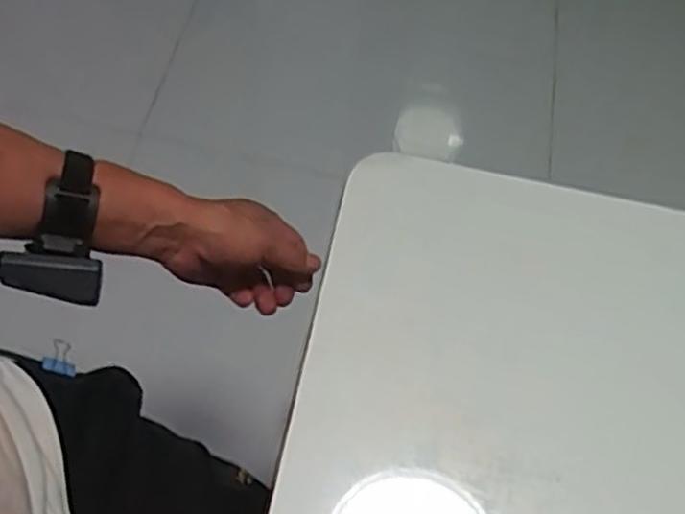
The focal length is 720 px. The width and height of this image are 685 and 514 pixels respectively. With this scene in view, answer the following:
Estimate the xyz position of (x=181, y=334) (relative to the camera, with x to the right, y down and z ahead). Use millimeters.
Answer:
(-143, 68, 637)

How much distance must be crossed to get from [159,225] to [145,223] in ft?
0.042

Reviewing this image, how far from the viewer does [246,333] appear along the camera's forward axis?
0.625 m

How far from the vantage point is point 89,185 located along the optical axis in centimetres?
50.9

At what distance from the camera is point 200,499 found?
1.749ft

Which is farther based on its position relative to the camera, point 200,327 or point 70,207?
point 200,327

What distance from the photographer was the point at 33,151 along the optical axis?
49.4 centimetres

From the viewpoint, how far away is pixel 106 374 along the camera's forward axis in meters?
0.582

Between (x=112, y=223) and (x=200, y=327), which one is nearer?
(x=112, y=223)

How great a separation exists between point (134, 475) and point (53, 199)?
0.214 m

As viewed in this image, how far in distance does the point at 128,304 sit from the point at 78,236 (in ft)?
0.442

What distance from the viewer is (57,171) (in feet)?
1.641

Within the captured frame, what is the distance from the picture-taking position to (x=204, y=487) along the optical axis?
53.7 centimetres

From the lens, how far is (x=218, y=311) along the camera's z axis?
2.068 feet

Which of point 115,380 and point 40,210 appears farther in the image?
point 115,380

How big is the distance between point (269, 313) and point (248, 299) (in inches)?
0.81

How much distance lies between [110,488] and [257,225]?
228 millimetres

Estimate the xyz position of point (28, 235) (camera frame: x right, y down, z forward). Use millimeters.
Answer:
(-221, -15, 506)

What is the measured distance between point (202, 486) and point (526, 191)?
1.045 feet

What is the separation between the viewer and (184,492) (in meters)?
0.536

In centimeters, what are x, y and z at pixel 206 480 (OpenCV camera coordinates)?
(-10.2, 16.8, 53.8)
